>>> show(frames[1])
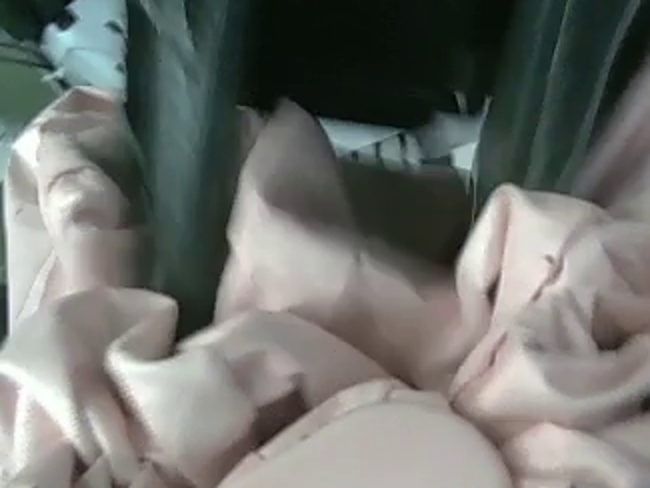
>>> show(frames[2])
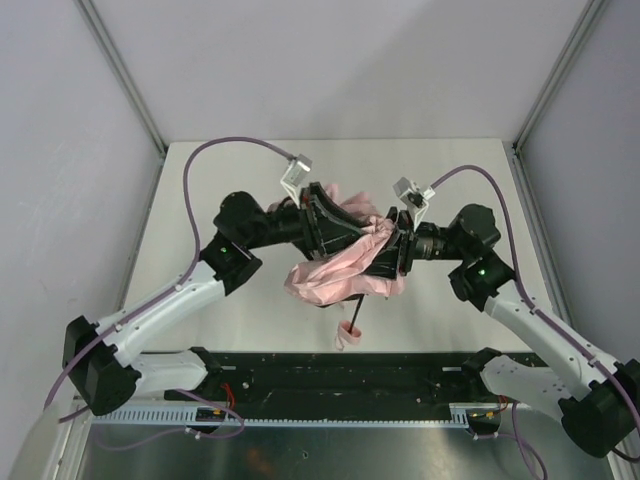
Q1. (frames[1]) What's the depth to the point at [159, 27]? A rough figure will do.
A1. 105 mm.

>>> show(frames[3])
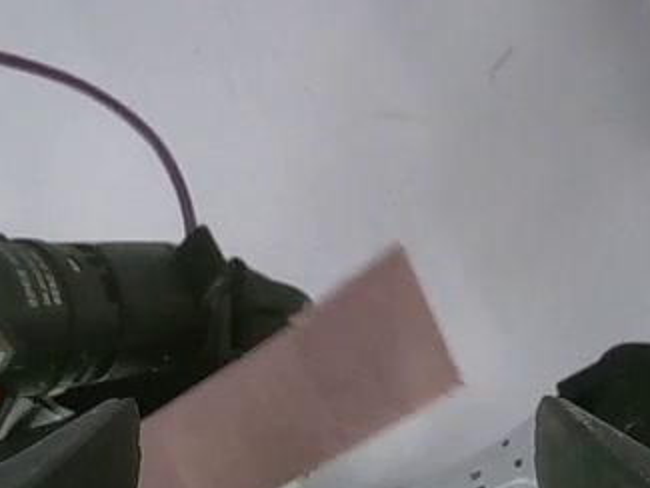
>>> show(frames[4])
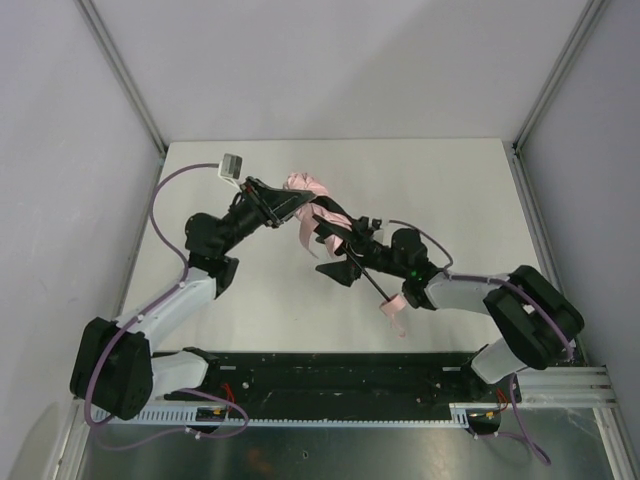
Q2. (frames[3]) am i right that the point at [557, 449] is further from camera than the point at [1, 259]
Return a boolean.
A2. False

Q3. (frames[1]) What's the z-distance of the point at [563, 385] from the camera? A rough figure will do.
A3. 84 mm.

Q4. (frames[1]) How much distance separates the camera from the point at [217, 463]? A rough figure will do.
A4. 86 mm.

